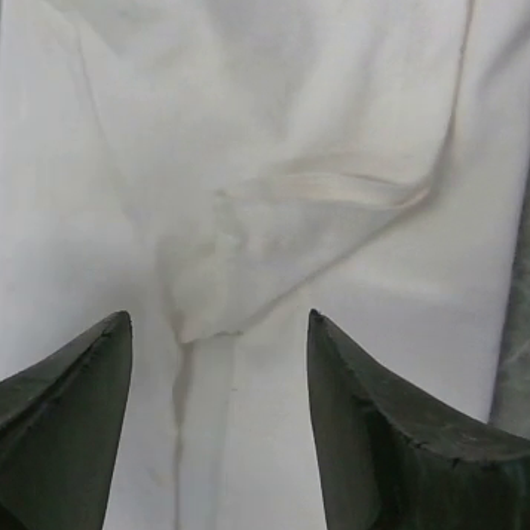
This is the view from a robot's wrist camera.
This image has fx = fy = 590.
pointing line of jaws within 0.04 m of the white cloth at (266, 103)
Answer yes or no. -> yes
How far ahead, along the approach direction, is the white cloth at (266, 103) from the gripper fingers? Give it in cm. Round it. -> 11
